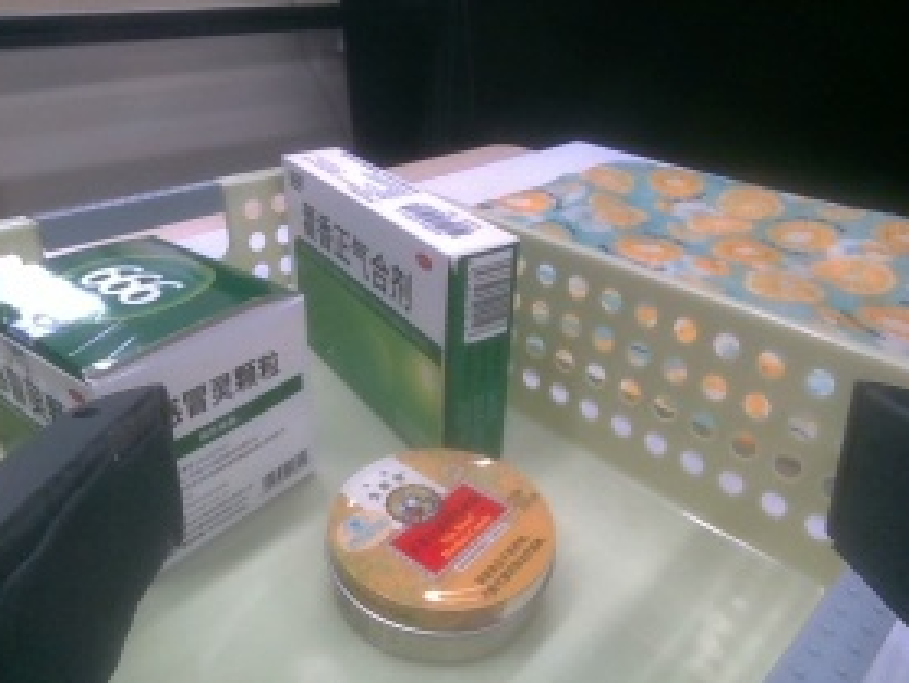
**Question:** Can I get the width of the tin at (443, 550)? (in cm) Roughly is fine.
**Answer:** I'd put it at 7 cm.

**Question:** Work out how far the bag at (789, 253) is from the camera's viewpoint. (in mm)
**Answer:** Roughly 476 mm from the viewpoint.

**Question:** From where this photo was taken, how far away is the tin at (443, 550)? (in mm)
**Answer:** Looks like 210 mm.

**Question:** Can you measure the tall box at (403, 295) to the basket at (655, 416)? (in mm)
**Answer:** They're about 102 mm apart.

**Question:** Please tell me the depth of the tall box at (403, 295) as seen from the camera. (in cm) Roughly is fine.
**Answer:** Maybe 26 cm.

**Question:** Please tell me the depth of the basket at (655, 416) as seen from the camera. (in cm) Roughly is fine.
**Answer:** Estimated at 26 cm.

